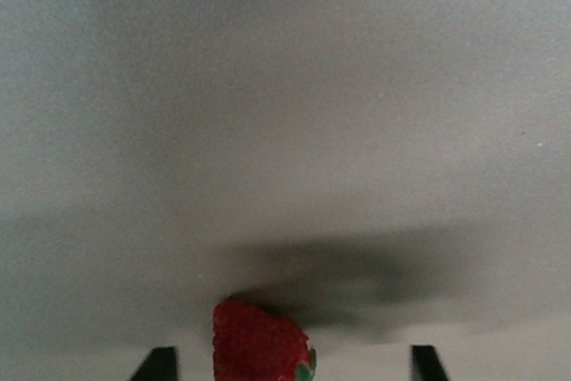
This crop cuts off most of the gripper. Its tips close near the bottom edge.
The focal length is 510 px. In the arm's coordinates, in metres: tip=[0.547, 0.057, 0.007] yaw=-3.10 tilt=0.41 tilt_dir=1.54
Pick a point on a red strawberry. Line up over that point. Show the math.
Red strawberry: at (265, 363)
Spot straight below the gripper: (294, 363)
Error right in the picture ~ -0.008 m
Error up in the picture ~ 0.009 m
Picture right, in the arm's axes = (cos(yaw), sin(yaw)) = (cos(-3.10), sin(-3.10)) = (-0.999, -0.042)
Picture up, in the arm's axes = (-sin(yaw), cos(yaw)) = (0.042, -0.999)
Move = error right * picture right + error up * picture up = -0.008 * (-0.999, -0.042) + 0.009 * (0.042, -0.999) = (0.008, -0.009) m
New position = tip + move = (0.547, 0.057) + (0.008, -0.009) = (0.555, 0.048) m
Length of the move = sqrt(0.008**2 + (-0.009)**2) = 0.012 m
Lined up before the move (within 0.02 m)? 0.012 < 0.02, so yes
